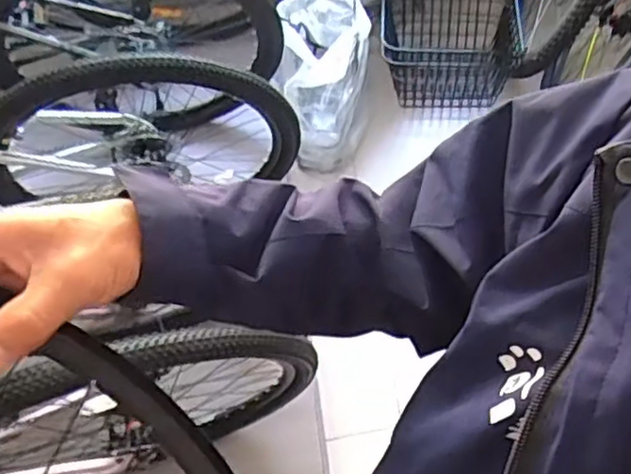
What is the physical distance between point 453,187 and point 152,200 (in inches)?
7.21

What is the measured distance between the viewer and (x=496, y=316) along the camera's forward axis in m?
0.329

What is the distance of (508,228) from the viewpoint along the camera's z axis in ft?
1.171

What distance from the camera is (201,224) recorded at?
16.81 inches

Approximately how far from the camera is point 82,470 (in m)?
1.137

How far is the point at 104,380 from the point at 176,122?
145.5cm

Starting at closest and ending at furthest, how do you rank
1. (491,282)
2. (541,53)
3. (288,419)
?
1. (491,282)
2. (288,419)
3. (541,53)

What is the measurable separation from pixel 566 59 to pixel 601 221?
151.0cm

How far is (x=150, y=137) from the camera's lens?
1.420 metres

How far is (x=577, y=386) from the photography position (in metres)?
0.254

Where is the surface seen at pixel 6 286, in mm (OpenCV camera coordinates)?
(-179, 29, 413)

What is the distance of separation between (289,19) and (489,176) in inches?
54.52

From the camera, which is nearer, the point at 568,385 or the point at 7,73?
the point at 568,385

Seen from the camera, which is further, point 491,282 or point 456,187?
point 456,187

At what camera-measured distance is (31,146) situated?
51.16 inches

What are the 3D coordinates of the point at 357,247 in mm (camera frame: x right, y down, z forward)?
(30, 7, 470)

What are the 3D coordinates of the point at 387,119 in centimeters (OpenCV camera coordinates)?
(20.8, -33.8, 188.2)

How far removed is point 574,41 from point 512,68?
0.165 meters

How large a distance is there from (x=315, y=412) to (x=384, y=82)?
926mm

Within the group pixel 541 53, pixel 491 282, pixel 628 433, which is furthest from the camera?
pixel 541 53

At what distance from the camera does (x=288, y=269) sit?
442 mm

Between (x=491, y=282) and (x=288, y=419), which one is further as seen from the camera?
(x=288, y=419)

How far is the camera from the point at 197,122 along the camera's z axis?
6.015 feet
